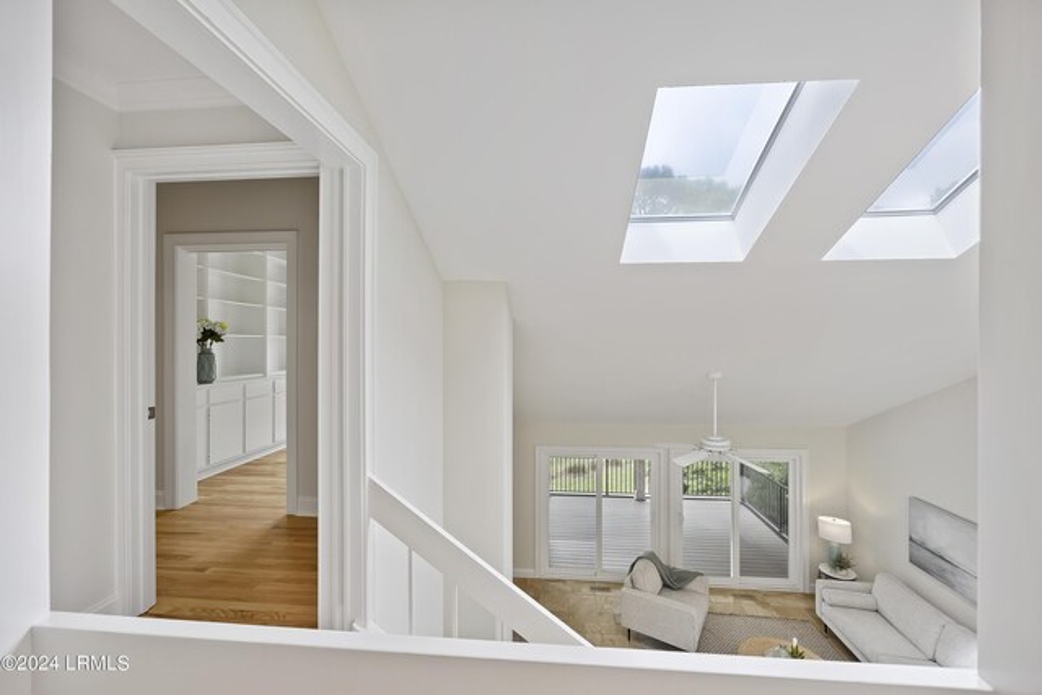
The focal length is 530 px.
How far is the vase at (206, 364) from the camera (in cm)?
427.3
